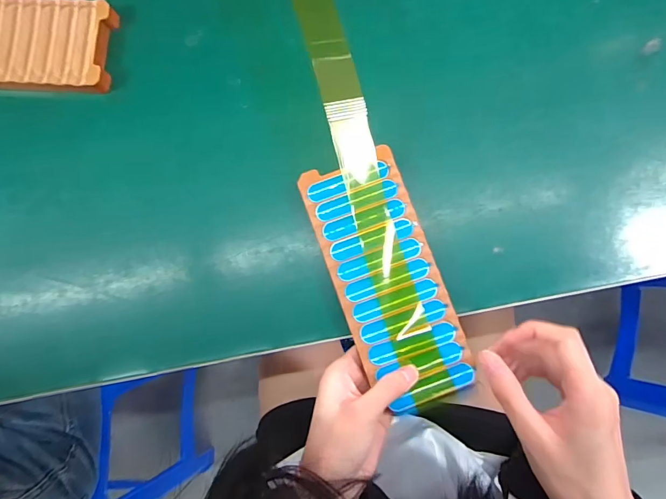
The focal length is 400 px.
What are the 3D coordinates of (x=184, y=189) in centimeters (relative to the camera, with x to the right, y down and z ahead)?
(-11.7, -4.8, 31.5)

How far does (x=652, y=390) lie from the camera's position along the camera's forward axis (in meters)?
0.796

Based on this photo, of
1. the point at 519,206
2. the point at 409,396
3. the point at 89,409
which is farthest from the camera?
the point at 89,409

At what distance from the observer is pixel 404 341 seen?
281 mm

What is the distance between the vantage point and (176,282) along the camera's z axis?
0.311 m

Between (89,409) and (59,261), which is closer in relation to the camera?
(59,261)

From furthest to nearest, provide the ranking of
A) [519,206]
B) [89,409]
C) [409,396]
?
[89,409] > [519,206] > [409,396]

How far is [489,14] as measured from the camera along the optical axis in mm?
323

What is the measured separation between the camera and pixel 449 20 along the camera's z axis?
32.4 centimetres

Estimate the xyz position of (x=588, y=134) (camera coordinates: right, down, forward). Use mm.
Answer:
(201, -91, 314)

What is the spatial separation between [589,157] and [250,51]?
0.285 m

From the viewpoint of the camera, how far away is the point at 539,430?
22.8cm

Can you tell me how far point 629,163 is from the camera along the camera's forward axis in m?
0.314

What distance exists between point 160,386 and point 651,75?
1.197 m

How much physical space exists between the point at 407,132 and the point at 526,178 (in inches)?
3.89

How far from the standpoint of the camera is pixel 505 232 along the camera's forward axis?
0.305 meters

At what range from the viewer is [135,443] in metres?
1.060

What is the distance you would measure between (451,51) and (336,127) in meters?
0.131

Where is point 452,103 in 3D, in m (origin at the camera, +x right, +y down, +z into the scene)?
(0.096, -0.117, 0.320)

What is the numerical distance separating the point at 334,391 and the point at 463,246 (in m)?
0.144

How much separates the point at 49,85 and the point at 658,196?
1.596 ft

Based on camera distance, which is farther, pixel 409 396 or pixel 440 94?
pixel 440 94

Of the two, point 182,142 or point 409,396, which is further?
point 182,142
